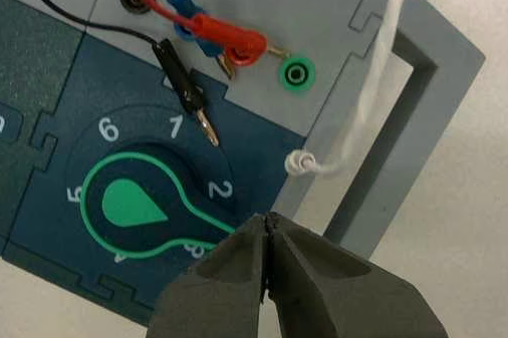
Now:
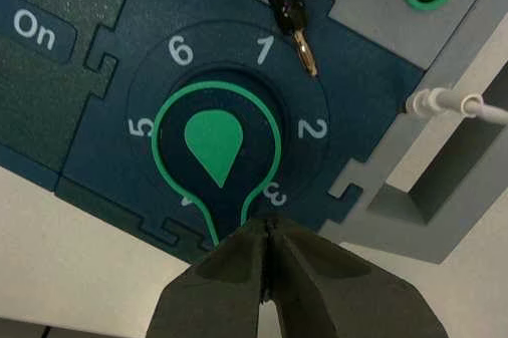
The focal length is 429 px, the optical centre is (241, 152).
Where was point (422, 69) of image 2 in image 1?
[302, 137]
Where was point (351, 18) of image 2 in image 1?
[242, 99]
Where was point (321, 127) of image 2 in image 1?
[227, 188]
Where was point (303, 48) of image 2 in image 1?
[204, 124]
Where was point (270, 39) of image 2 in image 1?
[180, 118]
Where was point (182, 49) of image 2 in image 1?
[109, 128]
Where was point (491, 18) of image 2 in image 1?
[348, 96]
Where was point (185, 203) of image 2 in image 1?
[118, 259]
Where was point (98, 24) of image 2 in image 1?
[41, 110]
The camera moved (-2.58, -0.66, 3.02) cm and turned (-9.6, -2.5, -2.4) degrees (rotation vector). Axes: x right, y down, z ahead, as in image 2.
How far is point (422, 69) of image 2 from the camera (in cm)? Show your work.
Match in image 1: (302, 137)
Lens distortion: small
Without the rotation = (302, 137) rotated by (9.6, 2.5, 2.4) degrees = (325, 67)
Disparity in x = 325 - 422 = -97 px
Pixels from centre = 325 - 241 = 84 px
Depth = (focal length * move right - pixels from centre * move ahead) / disparity = (429 * (-2.58) - 84 * 3.02) / (-97) = (-1106.82 - 253.68) / (-97) = -1360.5 / (-97) = 14.0 cm
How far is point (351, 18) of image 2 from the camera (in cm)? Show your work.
Match in image 1: (242, 99)
Lens distortion: small
Without the rotation = (242, 99) rotated by (9.6, 2.5, 2.4) degrees = (265, 24)
Disparity in x = 265 - 351 = -86 px
Pixels from centre = 265 - 241 = 24 px
Depth = (focal length * move right - pixels from centre * move ahead) / disparity = (429 * (-2.58) - 24 * 3.02) / (-86) = (-1106.82 - 72.48) / (-86) = -1179.3 / (-86) = 13.7 cm
